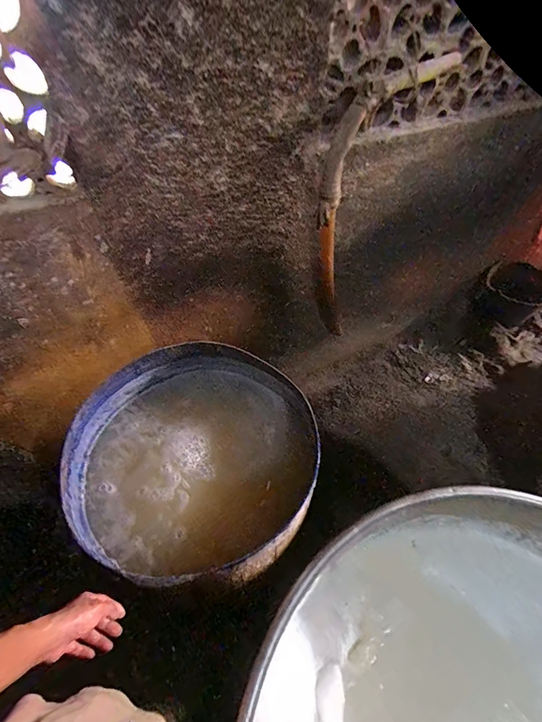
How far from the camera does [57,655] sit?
51.5 centimetres

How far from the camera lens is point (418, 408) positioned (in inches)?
66.06

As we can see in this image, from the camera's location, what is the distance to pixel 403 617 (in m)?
0.65

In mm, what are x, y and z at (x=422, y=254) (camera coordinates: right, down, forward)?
(651, -458, 1641)

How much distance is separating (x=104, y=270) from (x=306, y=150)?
60.8cm

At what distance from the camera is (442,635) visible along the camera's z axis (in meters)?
0.64

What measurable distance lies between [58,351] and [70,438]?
272 millimetres

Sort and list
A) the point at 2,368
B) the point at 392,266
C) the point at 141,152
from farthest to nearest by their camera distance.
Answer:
the point at 392,266, the point at 2,368, the point at 141,152

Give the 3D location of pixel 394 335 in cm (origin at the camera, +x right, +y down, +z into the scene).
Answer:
(58.4, -12.3, 180.8)

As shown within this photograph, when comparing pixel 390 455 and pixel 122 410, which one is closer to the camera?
pixel 122 410

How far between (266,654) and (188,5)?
3.618ft

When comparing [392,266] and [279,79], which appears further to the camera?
[392,266]

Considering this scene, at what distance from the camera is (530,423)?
1282mm

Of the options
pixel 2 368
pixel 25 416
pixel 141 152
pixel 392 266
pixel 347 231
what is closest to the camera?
pixel 141 152

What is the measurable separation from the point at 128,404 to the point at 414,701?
2.834 ft

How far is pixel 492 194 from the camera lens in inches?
62.61

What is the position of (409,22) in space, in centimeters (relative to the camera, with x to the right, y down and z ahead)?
(34.2, -84.0, 94.8)

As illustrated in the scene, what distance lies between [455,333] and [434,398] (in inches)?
17.07

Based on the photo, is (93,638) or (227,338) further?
(227,338)

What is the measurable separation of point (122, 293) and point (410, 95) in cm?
95.2

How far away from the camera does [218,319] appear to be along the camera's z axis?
1319mm

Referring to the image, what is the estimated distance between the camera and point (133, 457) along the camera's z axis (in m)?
0.94

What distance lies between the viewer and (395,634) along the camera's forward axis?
638 millimetres
